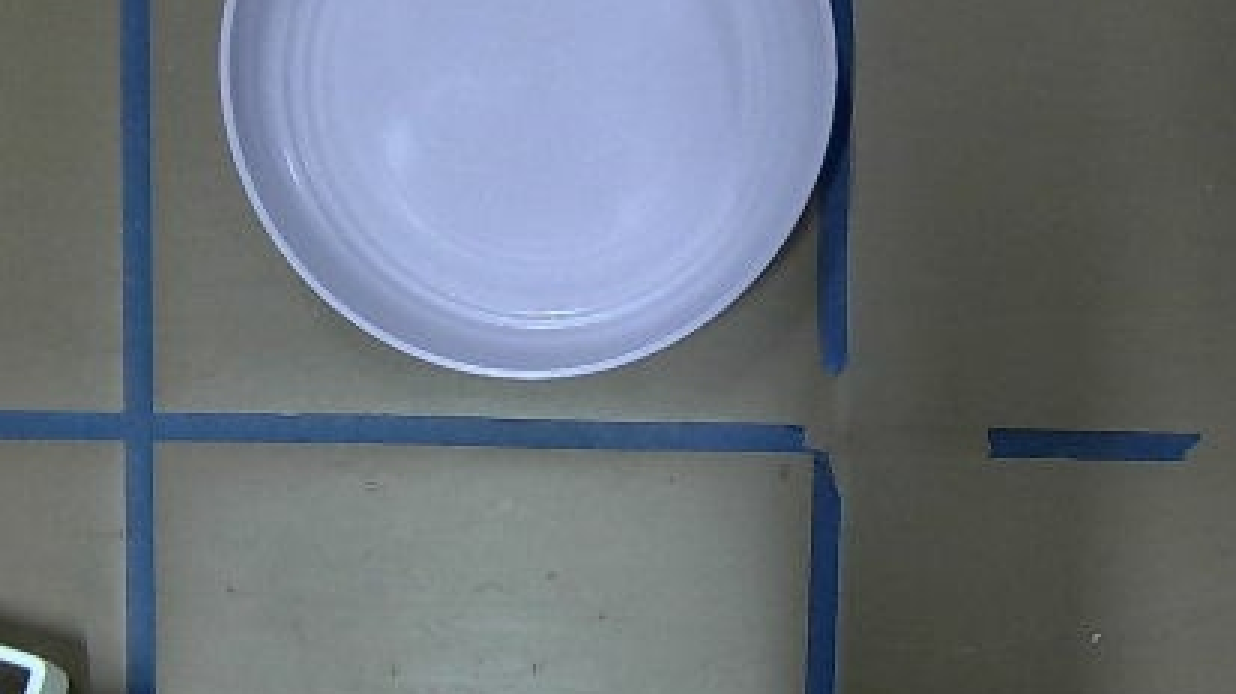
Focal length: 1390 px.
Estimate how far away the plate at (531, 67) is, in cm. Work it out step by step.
Real size ~ 20.0 cm
Edge pixels: (222, 65), (833, 65)
Apparent size = 833 - 222 = 611 px
Distance = focal length * real size / apparent size = 1390 * 20.0 / 611 = 45.5 cm
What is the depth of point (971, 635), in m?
0.492
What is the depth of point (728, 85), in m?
0.471
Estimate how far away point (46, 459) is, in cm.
48.5
